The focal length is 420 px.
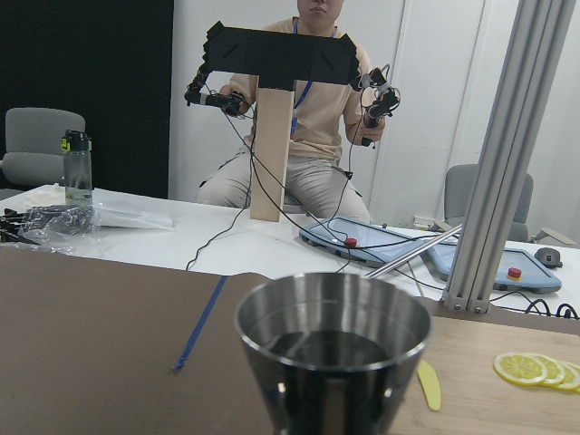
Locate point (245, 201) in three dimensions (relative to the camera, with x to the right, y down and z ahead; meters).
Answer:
(-0.159, -0.064, 1.479)

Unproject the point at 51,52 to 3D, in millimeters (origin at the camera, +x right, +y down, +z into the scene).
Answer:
(-1308, -918, 2293)

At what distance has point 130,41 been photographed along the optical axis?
2.279 m

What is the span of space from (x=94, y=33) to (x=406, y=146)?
1.861m

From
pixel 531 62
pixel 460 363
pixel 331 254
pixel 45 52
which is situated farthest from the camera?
pixel 45 52

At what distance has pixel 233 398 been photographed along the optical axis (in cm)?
44.9

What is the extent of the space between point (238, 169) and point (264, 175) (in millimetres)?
317

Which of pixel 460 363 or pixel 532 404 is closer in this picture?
pixel 532 404

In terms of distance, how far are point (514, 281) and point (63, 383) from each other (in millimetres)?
942

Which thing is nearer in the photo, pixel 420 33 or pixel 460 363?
pixel 460 363

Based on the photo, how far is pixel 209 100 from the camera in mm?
1413

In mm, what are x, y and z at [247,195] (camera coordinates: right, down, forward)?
(-151, -87, 1488)

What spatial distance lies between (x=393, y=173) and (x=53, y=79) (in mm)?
2035

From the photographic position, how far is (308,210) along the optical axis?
162.0 cm

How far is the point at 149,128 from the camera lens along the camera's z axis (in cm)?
241.9

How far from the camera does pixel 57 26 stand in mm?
2254

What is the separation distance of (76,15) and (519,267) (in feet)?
7.900

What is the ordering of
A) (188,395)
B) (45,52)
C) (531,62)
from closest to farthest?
(188,395)
(531,62)
(45,52)

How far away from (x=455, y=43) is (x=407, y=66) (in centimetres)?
28.3

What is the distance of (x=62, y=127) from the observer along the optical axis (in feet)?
7.521

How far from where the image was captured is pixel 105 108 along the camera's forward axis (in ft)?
7.824

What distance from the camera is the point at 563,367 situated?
51.8 centimetres

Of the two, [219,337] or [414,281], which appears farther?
[414,281]
